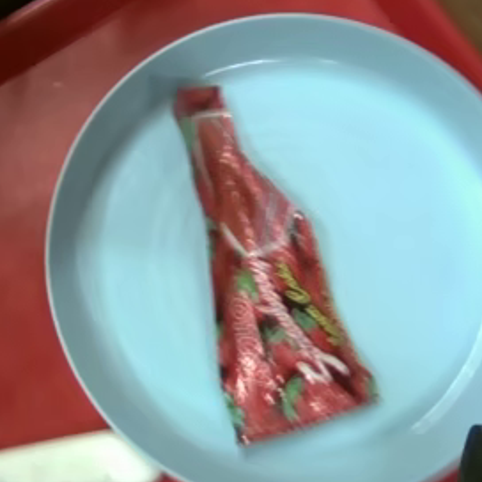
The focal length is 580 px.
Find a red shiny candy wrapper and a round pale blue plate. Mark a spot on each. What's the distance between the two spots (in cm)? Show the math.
Red shiny candy wrapper: at (298, 378), depth ≈ 21.0 cm
Round pale blue plate: at (376, 137), depth ≈ 23.2 cm
Difference in the image plane ≈ 9.9 cm
Depth difference = 23.2 − 21.0 = 2.2 cm
Total distance = √(difference in the image plane² + depth difference²) = √(9.9² + 2.2²) = 10.1 cm
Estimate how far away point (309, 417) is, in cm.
20.8
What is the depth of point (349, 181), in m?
0.232
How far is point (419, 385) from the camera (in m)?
0.214
